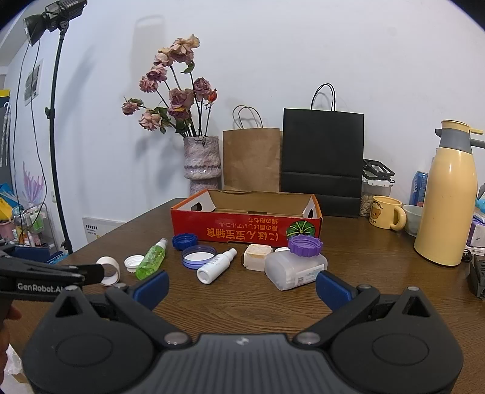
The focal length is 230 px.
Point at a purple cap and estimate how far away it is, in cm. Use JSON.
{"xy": [302, 245], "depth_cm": 33.4}
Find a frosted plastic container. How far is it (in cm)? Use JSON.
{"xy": [288, 270], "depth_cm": 31.7}
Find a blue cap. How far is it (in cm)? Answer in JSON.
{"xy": [182, 241], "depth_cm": 47.6}
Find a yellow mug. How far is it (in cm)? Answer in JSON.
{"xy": [386, 211], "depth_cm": 54.5}
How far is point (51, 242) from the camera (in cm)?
134.3
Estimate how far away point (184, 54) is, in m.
0.448
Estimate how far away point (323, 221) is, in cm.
62.3
